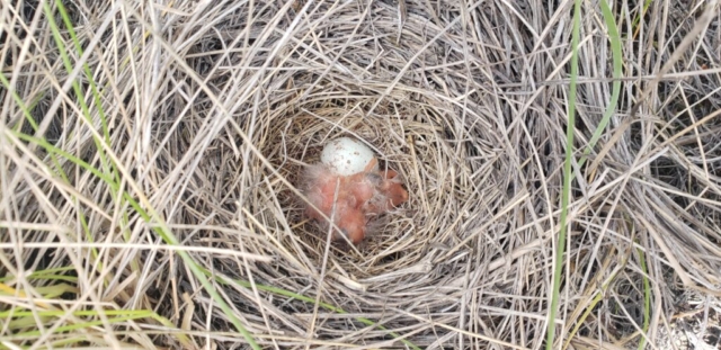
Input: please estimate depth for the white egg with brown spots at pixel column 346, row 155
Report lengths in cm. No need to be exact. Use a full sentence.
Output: In this image, the depth of the white egg with brown spots at pixel column 346, row 155 is roughly 26 cm.
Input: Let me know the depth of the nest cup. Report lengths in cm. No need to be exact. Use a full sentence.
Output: Looking through the camera, the nest cup is about 27 cm away.
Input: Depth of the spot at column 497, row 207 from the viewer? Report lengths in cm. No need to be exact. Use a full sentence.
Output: Relative to the camera, the spot at column 497, row 207 sits at a depth of 24 cm.
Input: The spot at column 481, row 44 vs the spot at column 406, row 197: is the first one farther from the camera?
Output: No
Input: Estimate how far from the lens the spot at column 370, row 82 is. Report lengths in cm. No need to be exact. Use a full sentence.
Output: The z-distance from the camera to the spot at column 370, row 82 is 25 cm.
